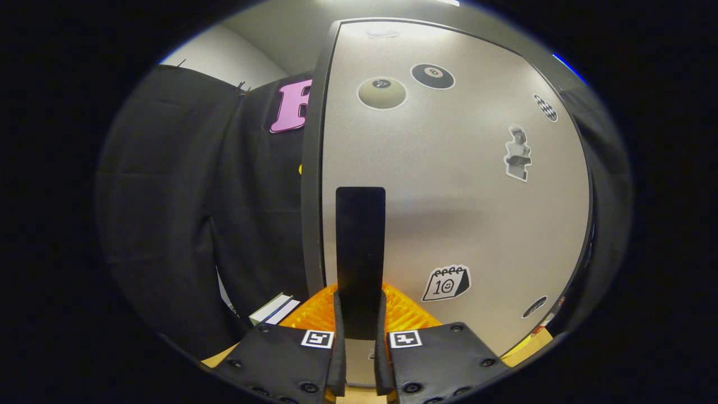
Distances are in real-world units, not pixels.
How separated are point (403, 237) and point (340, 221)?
0.064m

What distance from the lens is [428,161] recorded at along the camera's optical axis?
14.3 centimetres

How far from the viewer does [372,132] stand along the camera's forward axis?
148 millimetres

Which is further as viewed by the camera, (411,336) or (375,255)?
(375,255)

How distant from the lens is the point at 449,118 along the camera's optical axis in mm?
138

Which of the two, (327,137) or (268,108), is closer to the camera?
(327,137)

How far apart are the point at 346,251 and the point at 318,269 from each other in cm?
5.8

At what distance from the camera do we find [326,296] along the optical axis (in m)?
0.109

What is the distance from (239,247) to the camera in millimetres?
551

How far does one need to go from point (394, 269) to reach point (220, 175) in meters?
0.756

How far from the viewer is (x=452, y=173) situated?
0.143 m

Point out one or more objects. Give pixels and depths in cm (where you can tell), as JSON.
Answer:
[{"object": "black cloth wall", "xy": [180, 213]}, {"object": "shoe cabinet door", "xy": [460, 185], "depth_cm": 14.4}, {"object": "tall black handle", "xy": [360, 235], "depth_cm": 11.4}]

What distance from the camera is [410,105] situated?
0.152 m

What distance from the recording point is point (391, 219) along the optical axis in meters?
0.152

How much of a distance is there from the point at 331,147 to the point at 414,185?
8.1 cm

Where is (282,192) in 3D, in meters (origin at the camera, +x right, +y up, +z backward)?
(-0.264, 0.064, -0.554)

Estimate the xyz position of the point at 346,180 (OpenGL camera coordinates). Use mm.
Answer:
(-14, 27, -152)
